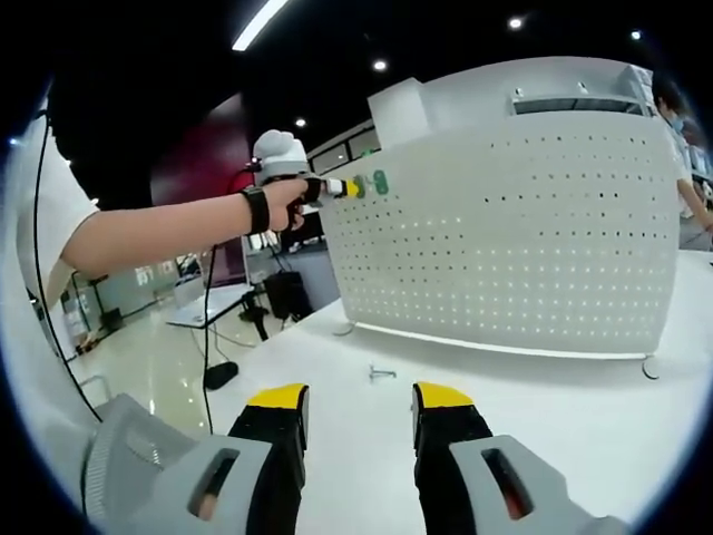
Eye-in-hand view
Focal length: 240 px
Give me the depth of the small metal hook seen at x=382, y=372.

approximately 38.8 cm

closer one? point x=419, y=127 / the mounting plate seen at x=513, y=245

the mounting plate seen at x=513, y=245

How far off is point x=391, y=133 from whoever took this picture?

approximately 246.5 cm

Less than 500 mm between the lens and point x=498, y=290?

yep

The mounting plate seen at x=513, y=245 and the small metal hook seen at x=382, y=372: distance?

approximately 29.8 cm

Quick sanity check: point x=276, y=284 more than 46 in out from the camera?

yep

